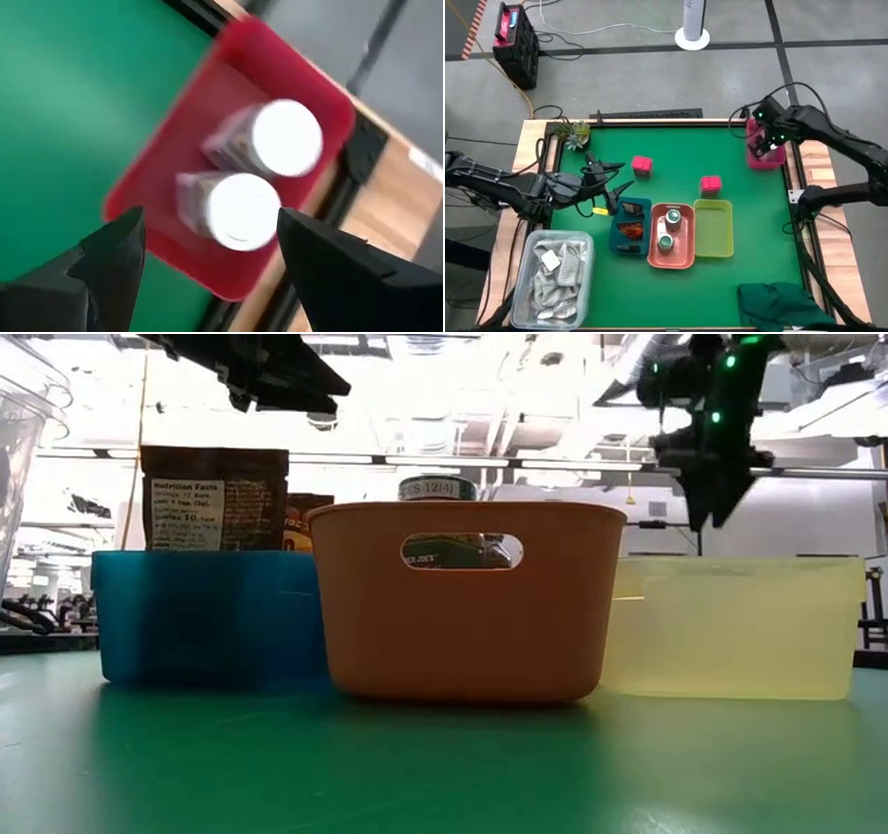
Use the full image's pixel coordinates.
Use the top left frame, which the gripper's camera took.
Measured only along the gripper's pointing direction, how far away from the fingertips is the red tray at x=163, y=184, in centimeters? 15.3 centimeters
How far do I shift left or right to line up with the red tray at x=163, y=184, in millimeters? Left 31 millimeters
